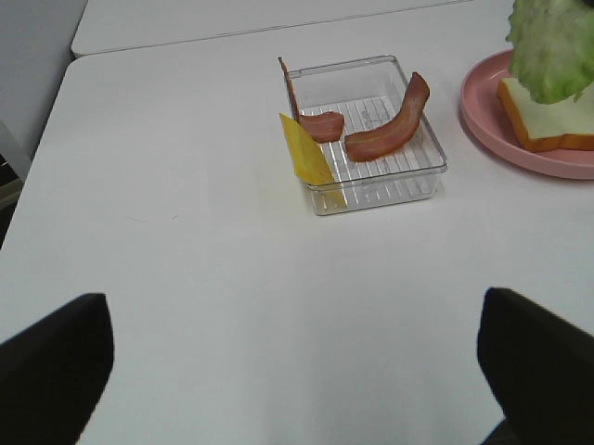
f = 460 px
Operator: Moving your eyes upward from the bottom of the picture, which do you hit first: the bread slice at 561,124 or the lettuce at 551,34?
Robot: the bread slice
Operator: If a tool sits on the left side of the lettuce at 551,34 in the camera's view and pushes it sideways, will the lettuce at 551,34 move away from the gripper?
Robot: yes
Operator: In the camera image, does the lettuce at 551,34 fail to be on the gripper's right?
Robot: no
